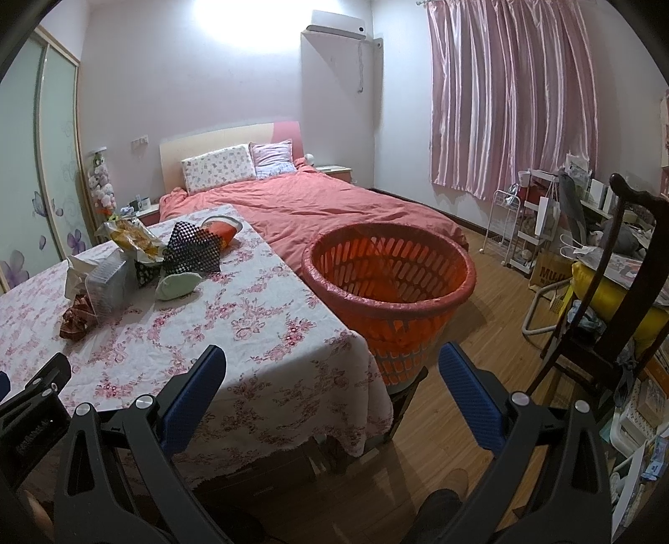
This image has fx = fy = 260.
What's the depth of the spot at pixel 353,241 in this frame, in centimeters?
49.7 cm
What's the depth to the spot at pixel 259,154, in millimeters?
2203 mm
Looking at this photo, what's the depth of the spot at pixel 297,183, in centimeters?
194.6 cm
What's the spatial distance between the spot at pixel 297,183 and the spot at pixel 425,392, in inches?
67.1 in
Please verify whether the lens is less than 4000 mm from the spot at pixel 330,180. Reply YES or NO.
YES
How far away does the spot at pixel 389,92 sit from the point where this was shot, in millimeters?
2531 mm
